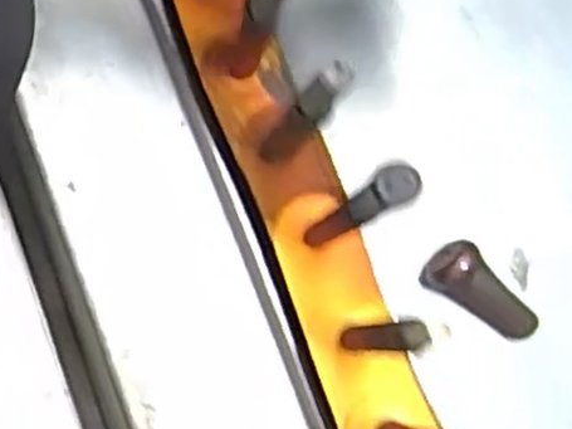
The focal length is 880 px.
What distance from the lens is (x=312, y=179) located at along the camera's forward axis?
0.481m

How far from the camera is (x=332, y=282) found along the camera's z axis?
0.478m

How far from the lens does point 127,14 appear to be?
50.0 centimetres

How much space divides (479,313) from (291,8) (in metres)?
0.194

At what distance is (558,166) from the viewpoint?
535 mm

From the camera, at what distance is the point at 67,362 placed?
64.0cm

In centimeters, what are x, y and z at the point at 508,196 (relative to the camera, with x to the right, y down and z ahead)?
(11.6, -1.2, 52.7)

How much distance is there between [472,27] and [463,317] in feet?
0.547

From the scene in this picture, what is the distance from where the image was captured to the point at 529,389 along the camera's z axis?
1.695ft

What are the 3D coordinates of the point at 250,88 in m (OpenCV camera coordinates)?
(-0.020, -0.069, 0.485)

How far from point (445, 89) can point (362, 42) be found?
0.175 feet

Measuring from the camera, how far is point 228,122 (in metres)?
0.480

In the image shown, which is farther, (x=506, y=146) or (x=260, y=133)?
(x=506, y=146)

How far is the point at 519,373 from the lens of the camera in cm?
51.7

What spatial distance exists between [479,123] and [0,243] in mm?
346

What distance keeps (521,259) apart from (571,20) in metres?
0.148

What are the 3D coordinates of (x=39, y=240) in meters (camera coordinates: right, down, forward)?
(-0.184, 0.021, 0.641)

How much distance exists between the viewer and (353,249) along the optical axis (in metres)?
0.478

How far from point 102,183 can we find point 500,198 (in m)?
0.219
